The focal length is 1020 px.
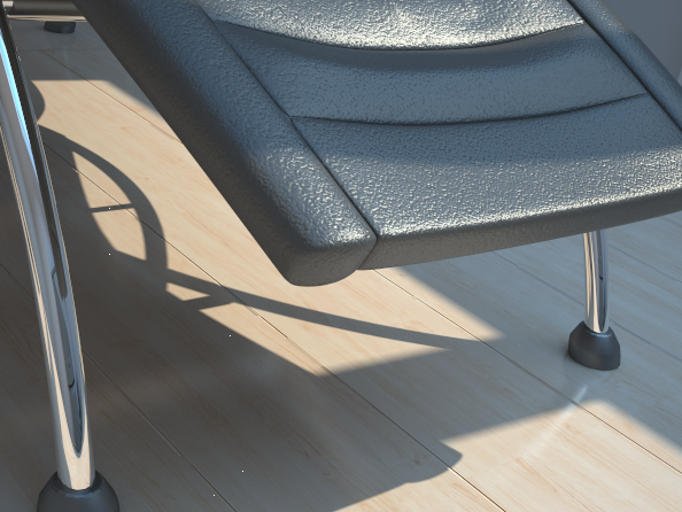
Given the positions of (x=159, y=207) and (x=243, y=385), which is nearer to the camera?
(x=243, y=385)

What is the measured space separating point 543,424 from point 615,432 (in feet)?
0.30

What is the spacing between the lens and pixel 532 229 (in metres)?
0.90

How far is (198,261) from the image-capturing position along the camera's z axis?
58.4 inches

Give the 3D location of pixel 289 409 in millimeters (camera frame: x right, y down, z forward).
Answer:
(-58, 176, 1162)

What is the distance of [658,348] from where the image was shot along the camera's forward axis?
1460 millimetres

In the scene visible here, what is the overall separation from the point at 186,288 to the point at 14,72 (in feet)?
1.77

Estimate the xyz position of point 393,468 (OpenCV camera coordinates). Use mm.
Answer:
(56, 229, 1087)

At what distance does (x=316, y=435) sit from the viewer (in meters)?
1.12

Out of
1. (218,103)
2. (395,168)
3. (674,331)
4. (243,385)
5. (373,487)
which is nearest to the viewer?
(218,103)

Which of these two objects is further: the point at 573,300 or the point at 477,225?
the point at 573,300

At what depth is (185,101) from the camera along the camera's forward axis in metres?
0.80

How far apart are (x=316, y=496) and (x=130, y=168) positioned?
92 centimetres

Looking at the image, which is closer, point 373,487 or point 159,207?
point 373,487

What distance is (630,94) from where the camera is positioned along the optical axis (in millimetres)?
1116

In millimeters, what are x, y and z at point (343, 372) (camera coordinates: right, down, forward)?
(4, 145, 1258)

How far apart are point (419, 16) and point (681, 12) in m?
1.99

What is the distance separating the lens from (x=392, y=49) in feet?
3.41

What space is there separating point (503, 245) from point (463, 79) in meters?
0.20

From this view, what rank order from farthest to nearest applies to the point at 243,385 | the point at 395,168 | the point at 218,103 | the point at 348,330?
the point at 348,330 → the point at 243,385 → the point at 395,168 → the point at 218,103

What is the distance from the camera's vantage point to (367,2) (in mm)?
1054

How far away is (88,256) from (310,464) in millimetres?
536

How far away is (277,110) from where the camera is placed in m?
0.82
